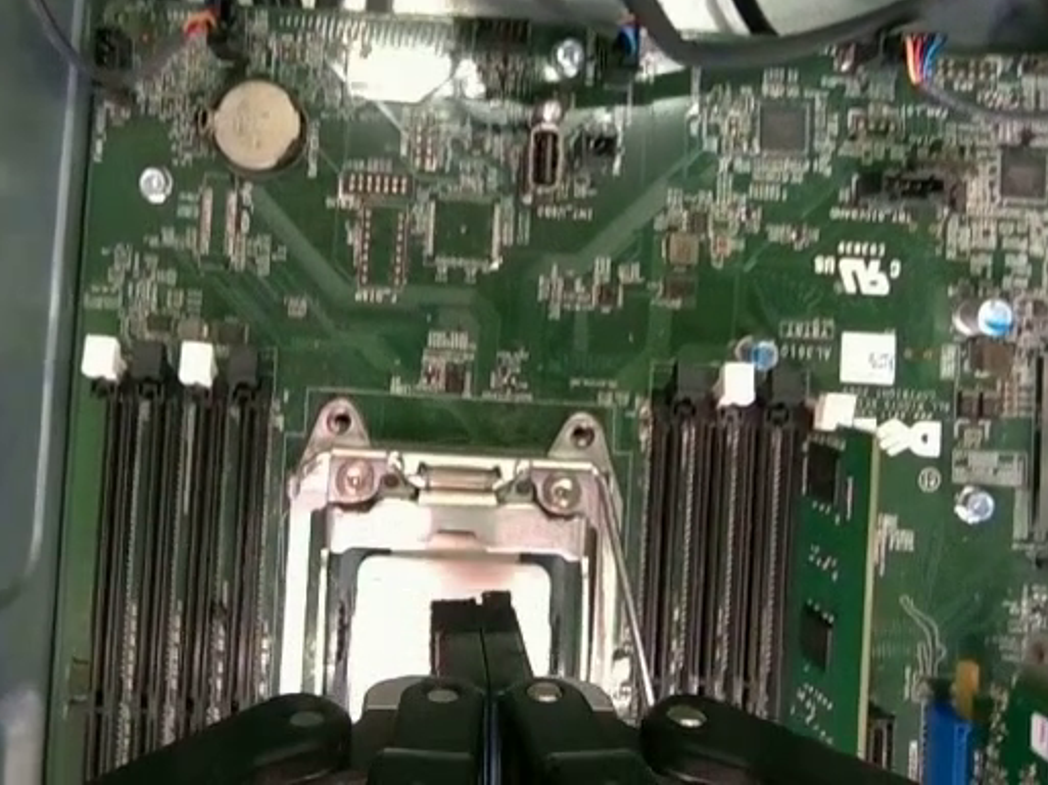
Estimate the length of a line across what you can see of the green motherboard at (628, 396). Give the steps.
Real span ≈ 22.5 cm
Edge pixels: (74, 394), (1040, 398)
Apparent span = √((1040 − 74)² + (398 − 394)²) = 966 px
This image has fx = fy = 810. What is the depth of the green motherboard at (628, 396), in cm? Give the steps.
Depth = focal length × real span ÷ apparent span = 810 × 22.5 ÷ 966 = 18.9 cm
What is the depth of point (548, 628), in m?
0.18
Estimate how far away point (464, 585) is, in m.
0.17
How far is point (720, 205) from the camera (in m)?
0.19
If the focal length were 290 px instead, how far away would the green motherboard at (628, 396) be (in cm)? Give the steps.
Depth = focal length × real span ÷ apparent span = 290 × 22.5 ÷ 966 = 6.8 cm
